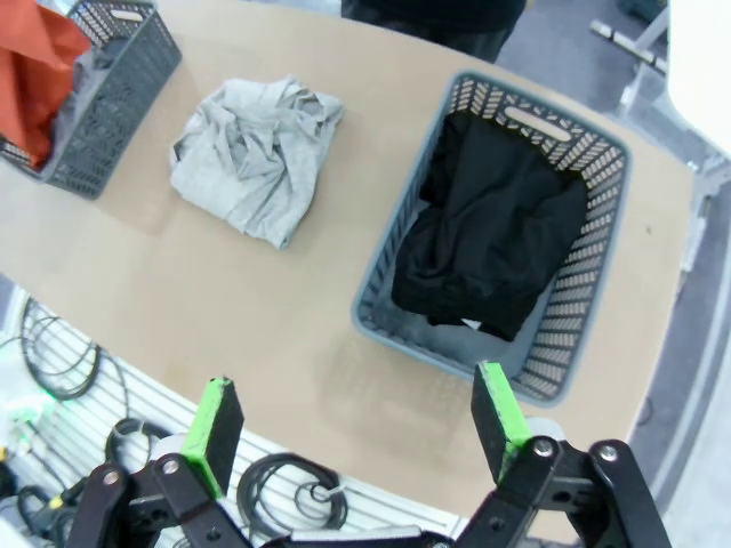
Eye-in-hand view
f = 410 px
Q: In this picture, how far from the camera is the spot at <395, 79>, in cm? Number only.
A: 53.2
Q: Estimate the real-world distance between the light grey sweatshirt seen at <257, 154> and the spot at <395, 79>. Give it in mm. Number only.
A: 224
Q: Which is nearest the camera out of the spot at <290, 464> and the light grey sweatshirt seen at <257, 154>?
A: light grey sweatshirt seen at <257, 154>
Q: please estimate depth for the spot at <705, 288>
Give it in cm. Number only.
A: 130.3
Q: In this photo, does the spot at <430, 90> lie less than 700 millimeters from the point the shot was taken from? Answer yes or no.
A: Yes.
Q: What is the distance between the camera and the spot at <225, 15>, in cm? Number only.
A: 56.4
